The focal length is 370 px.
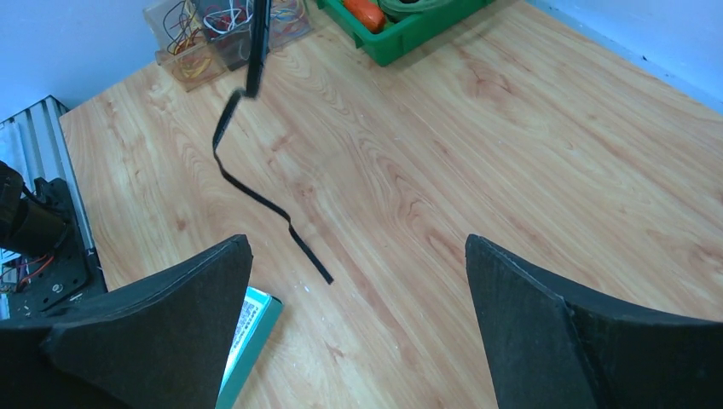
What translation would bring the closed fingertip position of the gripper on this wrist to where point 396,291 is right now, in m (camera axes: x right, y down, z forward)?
(0.046, 0.077, 0.240)

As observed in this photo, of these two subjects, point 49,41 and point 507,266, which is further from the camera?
point 49,41

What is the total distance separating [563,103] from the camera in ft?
1.485

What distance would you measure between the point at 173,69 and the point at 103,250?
28.2 centimetres

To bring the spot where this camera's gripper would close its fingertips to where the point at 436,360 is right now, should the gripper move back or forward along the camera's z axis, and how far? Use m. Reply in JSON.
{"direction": "forward", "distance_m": 0.203}

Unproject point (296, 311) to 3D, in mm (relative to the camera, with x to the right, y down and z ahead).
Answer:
(-67, 119, 399)

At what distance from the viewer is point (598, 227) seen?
0.380m

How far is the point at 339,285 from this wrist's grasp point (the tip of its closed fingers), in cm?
26.5

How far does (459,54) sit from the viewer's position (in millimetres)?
519

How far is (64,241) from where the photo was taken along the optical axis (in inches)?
19.01

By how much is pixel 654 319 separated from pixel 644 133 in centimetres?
45.8

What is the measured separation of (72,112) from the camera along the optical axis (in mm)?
623

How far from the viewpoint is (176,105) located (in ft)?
1.911

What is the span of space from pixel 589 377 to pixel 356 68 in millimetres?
530

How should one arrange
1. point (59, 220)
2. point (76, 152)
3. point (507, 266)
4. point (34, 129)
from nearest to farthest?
point (507, 266), point (59, 220), point (76, 152), point (34, 129)

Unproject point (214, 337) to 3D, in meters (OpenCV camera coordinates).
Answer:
(-0.046, 0.043, 0.116)

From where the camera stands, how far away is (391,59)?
52.8 cm

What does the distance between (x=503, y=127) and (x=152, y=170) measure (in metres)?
0.489

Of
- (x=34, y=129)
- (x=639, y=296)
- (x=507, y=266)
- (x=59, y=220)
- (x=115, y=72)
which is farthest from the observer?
(x=115, y=72)

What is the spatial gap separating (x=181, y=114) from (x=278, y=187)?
0.759ft

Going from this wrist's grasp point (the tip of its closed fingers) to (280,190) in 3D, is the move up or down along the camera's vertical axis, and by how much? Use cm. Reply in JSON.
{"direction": "up", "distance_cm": 3.4}

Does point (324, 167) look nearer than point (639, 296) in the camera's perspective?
No

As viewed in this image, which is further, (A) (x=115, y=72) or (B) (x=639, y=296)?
(A) (x=115, y=72)

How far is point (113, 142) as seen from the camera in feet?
1.871

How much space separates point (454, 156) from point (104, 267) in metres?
0.470

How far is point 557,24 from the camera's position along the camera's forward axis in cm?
51.1

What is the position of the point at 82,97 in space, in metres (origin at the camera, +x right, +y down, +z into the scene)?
(-0.518, -0.197, 0.680)
